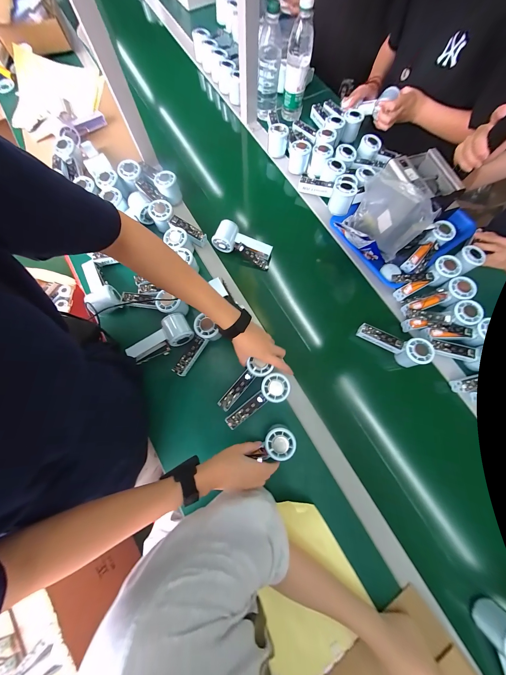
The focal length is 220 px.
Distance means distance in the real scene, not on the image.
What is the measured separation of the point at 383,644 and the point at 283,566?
0.184m

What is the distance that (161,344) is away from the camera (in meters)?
0.511

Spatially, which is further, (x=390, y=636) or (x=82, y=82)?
(x=82, y=82)

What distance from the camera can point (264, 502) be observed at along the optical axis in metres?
0.399

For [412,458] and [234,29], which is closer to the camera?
[234,29]

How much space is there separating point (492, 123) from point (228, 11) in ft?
3.159

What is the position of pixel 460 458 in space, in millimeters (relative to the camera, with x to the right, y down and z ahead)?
(1302, 761, 1405)

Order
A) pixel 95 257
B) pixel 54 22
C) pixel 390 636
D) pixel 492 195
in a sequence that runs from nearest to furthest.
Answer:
pixel 390 636 → pixel 95 257 → pixel 54 22 → pixel 492 195

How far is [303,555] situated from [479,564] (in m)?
1.340

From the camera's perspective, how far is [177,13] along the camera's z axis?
857 mm

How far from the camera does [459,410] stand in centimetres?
156.5

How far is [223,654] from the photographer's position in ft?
0.693

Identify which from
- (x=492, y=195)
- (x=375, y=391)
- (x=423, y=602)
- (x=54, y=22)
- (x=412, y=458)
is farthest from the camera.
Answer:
(x=375, y=391)

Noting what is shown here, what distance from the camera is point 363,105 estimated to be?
0.670 meters

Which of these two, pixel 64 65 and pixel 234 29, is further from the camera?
pixel 234 29

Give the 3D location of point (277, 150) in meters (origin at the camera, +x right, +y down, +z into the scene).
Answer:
(0.073, -0.546, 0.656)

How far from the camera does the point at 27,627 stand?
0.691 meters

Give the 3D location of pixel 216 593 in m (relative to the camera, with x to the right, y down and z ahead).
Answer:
(-0.037, 0.259, 0.227)

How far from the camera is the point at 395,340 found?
0.501 metres

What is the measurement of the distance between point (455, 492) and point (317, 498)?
4.833 ft

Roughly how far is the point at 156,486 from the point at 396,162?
76.8 cm

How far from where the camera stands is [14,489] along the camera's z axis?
20.3 centimetres

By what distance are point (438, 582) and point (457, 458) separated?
1.314 meters
